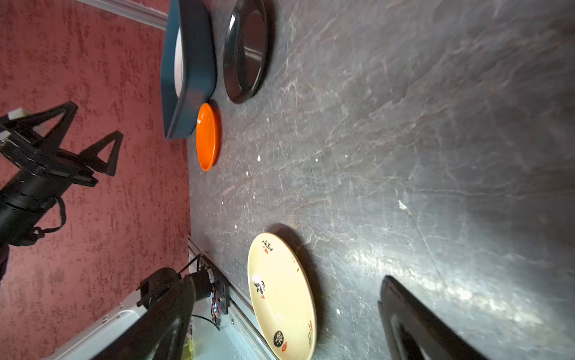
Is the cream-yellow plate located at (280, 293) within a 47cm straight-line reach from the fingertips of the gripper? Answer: yes
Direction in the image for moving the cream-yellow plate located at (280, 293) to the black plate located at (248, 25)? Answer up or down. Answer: up
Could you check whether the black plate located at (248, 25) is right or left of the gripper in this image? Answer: left
